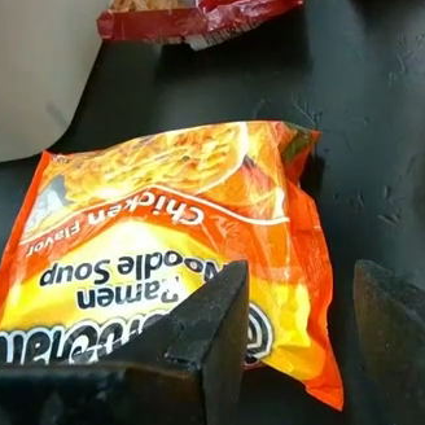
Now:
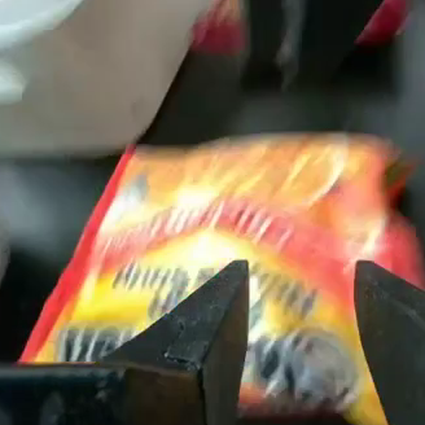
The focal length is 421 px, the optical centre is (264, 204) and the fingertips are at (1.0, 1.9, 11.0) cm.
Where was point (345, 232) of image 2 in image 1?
[253, 208]
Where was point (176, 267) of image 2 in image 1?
[99, 260]
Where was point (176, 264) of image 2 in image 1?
[100, 258]
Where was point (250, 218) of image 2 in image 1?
[165, 205]
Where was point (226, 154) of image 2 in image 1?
[139, 146]
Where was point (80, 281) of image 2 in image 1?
[9, 287]
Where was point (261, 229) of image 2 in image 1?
[176, 215]
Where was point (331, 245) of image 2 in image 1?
[241, 221]
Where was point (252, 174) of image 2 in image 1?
[164, 163]
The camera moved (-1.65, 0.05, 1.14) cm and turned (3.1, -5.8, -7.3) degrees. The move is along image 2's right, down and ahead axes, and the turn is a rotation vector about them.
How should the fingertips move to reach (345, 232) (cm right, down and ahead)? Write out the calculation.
Match in image 1: (253, 208)
Lens distortion: small
With the camera's turn undone = (253, 208) rotated by (-3.1, 5.8, 7.3) degrees = (294, 232)
Parallax in x = 294 - 345 = -51 px
Pixels from centre = 294 - 264 = 30 px
Depth = (focal length * move right - pixels from centre * move ahead) / parallax = (421 * (-1.65) - 30 * 1.14) / (-51) = (-694.65 - 34.2) / (-51) = -728.85 / (-51) = 14.3 cm
Right of the camera = (x - centre x) * depth / focal length = (345 - 264) * 14.3 / 421 = 2.8 cm
Down from the camera = (y - centre y) * depth / focal length = (232 - 204) * 14.3 / 421 = 1.0 cm
From the fingertips = (right, down, depth) - fingertips = (2.8, 1.0, 14.3) - (1.0, 1.9, 11.0) = (1.8, -0.9, 3.3) cm
Is that point where the fingertips would close? no
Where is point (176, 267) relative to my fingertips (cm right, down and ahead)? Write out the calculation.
Match in image 1: (99, 260)
Lens distortion: small
With the camera's turn undone = (99, 260) rotated by (-3.1, 5.8, 7.3) degrees = (138, 263)
Parallax in x = 138 - 176 = -38 px
Pixels from centre = 138 - 264 = -126 px
Depth = (focal length * move right - pixels from centre * move ahead) / parallax = (421 * (-1.65) - (-126) * 1.14) / (-38) = (-694.65 - (-143.64)) / (-38) = -551.01 / (-38) = 14.5 cm
Right of the camera = (x - centre x) * depth / focal length = (176 - 264) * 14.5 / 421 = -3.0 cm
Down from the camera = (y - centre y) * depth / focal length = (267 - 204) * 14.5 / 421 = 2.2 cm
From the fingertips = (right, down, depth) - fingertips = (-3.0, 2.2, 14.5) - (1.0, 1.9, 11.0) = (-4.0, 0.3, 3.5) cm
Is that point where the fingertips would close? no
